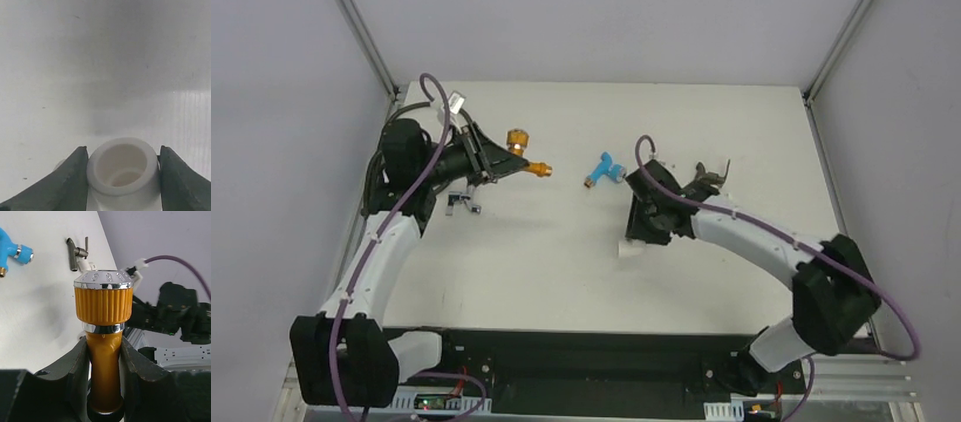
> In this picture, how far from the camera is the white fitting at (121, 171)?
1. 299 mm
2. 636 mm
3. 141 mm
3. 141 mm
> how far the white fitting at (121, 171) from the spot at (178, 112)
1. 137 mm
2. 64 mm
2. 64 mm
> How far from the camera would you say the spot at (72, 166) is?
1. 113 mm
2. 227 mm
3. 56 mm
4. 28 mm
1. 113 mm
> Farther one, the spot at (171, 79) or the spot at (99, 191)?
1. the spot at (99, 191)
2. the spot at (171, 79)
2. the spot at (171, 79)
